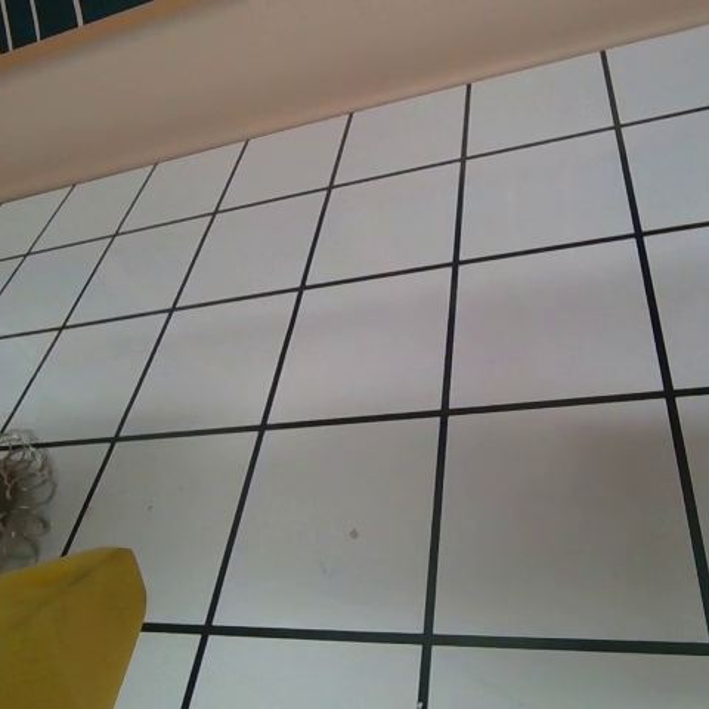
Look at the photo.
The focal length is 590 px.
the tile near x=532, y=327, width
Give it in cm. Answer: 9.4 cm
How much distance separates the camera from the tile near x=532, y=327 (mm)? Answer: 292 mm
